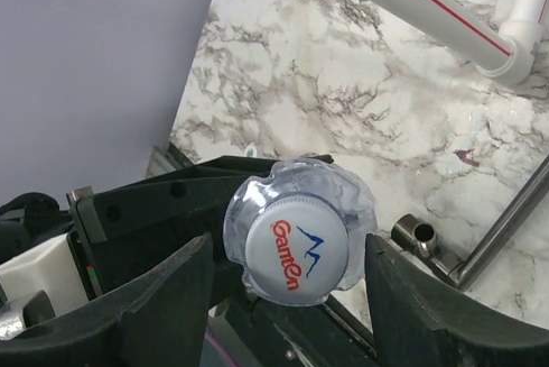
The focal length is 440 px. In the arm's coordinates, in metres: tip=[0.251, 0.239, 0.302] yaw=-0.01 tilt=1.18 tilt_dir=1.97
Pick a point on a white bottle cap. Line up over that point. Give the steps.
White bottle cap: pixel (297, 239)
Going straight down, the gripper lands at: (287, 244)
Offset right in the image ≈ 0.017 m
Offset up in the image ≈ 0.001 m
Image right, in the arm's axes = (cos(yaw), sin(yaw)) = (cos(-0.01), sin(-0.01)) = (1.000, -0.010)
Image up, in the arm's axes = (-sin(yaw), cos(yaw)) = (0.010, 1.000)
Move = offset right × image right + offset up × image up = 0.017 × (1.000, -0.010) + 0.001 × (0.010, 1.000) = (0.017, 0.001) m
Goal = tip + move = (0.251, 0.239) + (0.017, 0.001) = (0.268, 0.240) m
Distance to move = √(0.017² + 0.001²) = 0.017 m
Lined up already (within 0.02 m)? 0.017 < 0.02, so yes
